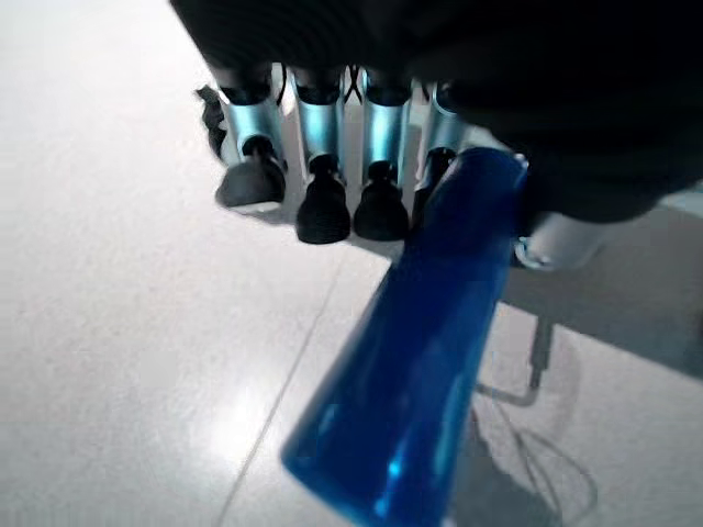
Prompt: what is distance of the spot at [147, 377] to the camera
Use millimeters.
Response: 375 mm

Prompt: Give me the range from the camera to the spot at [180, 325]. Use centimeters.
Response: 41 cm

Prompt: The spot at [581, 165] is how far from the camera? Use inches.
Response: 3 in

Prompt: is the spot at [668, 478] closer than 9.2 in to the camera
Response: no

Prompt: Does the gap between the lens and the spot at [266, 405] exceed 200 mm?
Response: yes

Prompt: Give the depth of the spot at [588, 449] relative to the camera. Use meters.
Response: 0.36 m

